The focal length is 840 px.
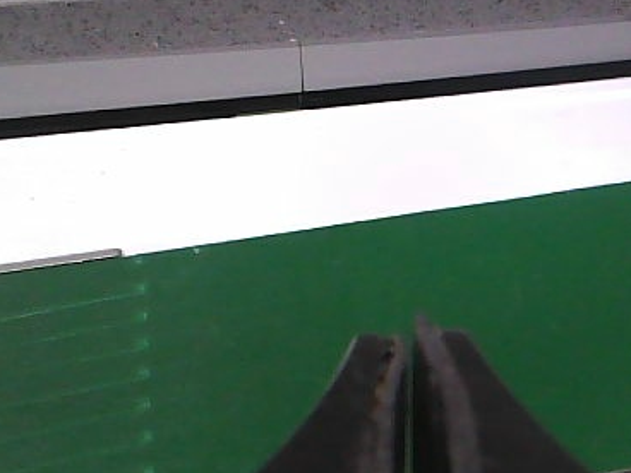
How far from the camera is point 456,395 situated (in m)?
0.098

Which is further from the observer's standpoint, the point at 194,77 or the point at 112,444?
the point at 194,77

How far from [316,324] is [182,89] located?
0.261m

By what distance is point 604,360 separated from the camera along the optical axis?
34.1cm

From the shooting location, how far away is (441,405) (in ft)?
0.322

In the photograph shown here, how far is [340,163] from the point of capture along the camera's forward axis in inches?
21.28

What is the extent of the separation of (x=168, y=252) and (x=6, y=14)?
0.673 ft

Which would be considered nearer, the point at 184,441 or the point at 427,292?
the point at 184,441

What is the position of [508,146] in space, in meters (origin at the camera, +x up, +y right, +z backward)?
(0.060, 0.128, -0.548)

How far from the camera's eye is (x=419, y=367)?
11.7cm

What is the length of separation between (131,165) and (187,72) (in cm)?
7.1

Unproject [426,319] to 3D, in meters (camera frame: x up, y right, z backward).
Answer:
(-0.036, 0.048, -0.361)

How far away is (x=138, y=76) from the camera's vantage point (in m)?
0.554

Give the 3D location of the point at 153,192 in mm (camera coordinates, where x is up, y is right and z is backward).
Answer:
(27, -98, -525)

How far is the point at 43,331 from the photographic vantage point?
14.38 inches

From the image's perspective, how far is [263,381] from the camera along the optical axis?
34.2cm

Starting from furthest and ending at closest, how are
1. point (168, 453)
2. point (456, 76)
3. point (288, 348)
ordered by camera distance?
1. point (456, 76)
2. point (288, 348)
3. point (168, 453)

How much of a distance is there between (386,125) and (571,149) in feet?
0.411

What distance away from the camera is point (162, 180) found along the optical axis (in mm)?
533

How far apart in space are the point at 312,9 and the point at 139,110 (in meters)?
0.139

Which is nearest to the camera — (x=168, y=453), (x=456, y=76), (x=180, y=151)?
(x=168, y=453)

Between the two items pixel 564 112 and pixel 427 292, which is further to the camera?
pixel 564 112

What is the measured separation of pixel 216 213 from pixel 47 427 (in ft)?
0.660
